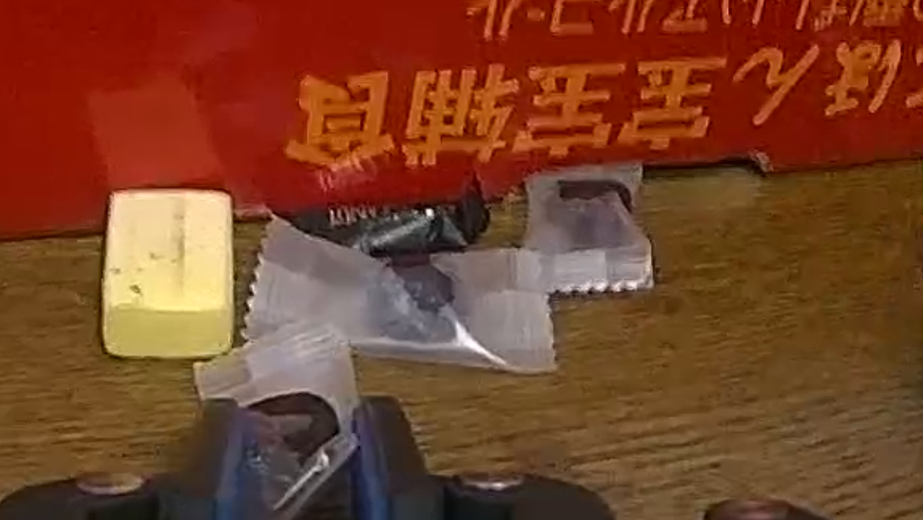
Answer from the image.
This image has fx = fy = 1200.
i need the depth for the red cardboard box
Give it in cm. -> 19.6
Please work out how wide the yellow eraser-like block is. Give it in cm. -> 2.1
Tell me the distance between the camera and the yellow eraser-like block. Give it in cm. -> 20.5
